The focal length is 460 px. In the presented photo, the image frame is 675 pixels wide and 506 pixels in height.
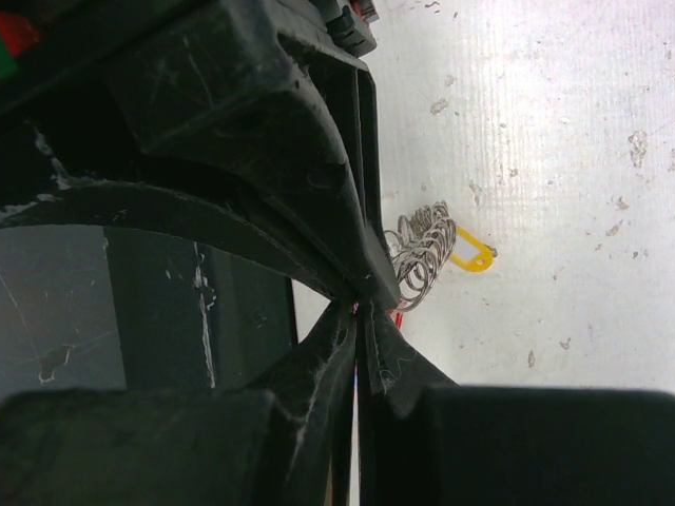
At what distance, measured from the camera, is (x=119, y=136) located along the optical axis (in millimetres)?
75

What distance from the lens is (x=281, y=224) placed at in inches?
4.51

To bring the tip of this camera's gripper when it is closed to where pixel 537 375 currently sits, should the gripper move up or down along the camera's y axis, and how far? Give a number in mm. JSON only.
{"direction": "down", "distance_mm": 63}

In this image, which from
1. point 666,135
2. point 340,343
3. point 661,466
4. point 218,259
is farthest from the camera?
point 218,259

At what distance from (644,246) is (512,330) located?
9.7 centimetres

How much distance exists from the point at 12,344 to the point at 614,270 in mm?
442

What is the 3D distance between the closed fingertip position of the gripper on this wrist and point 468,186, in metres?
0.171

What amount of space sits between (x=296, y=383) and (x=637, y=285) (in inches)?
10.88

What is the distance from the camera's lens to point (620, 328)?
280mm

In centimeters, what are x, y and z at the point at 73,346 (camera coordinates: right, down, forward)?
(-20.1, 7.1, 35.9)

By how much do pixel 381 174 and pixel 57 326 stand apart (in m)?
0.272

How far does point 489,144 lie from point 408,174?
0.177 ft

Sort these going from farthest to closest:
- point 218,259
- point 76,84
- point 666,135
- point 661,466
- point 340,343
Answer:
point 218,259
point 666,135
point 340,343
point 76,84
point 661,466

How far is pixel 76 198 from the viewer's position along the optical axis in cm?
7.2

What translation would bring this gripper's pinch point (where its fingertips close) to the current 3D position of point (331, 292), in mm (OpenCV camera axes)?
(-8, -6, -9)

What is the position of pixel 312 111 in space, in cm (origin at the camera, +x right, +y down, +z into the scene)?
(-0.4, -2.2, 7.3)

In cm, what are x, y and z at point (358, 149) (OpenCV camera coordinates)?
(0.6, -2.9, 13.0)

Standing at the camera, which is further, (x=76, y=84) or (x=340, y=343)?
(x=340, y=343)

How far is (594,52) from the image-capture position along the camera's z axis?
0.264m

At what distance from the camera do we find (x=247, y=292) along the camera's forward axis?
0.326 m

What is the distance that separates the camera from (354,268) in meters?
0.131

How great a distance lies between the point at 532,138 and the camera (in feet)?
0.910

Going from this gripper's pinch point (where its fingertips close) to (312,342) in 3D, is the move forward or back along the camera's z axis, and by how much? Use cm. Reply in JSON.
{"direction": "back", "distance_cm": 4.7}

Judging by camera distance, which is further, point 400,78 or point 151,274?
point 151,274

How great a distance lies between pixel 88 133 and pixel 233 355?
0.282 metres

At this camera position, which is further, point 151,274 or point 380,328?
point 151,274

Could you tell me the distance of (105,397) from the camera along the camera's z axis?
35mm
